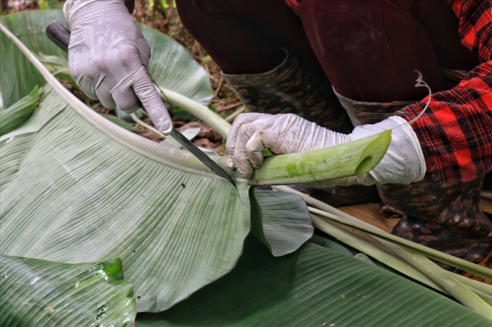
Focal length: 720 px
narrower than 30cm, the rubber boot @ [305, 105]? Yep.
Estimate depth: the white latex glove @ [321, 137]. Around 71.4cm.
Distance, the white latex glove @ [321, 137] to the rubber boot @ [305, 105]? Around 31.0cm.
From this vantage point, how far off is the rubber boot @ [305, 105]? Around 101.8cm.
